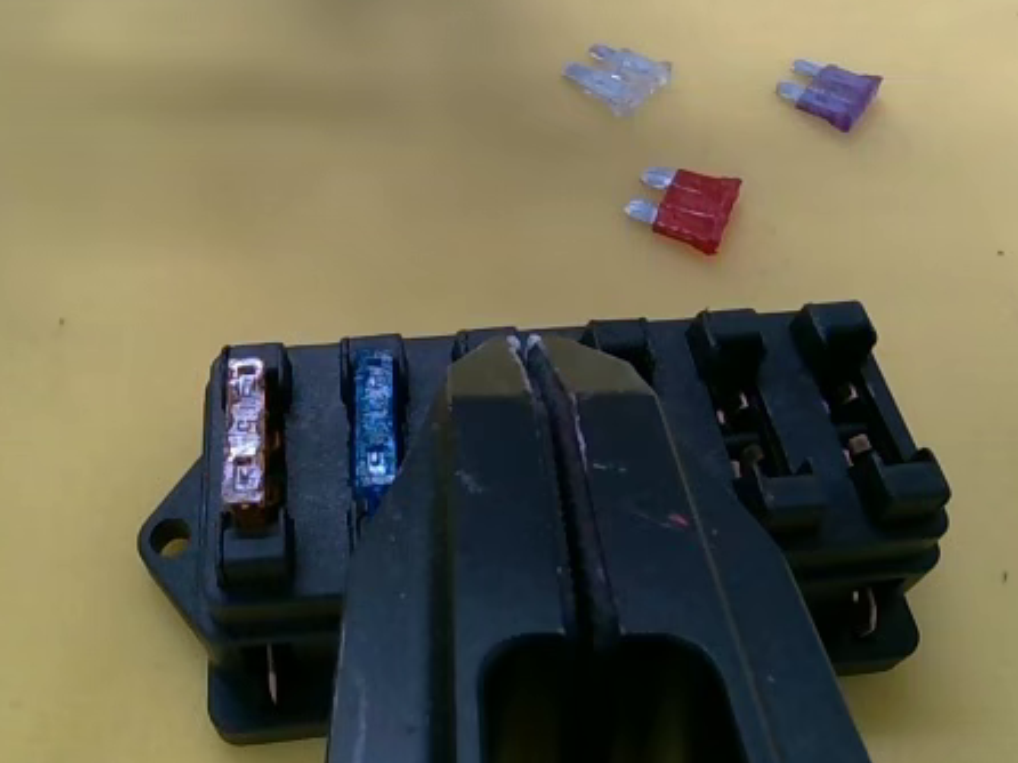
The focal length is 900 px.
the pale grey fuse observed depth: 7 inches
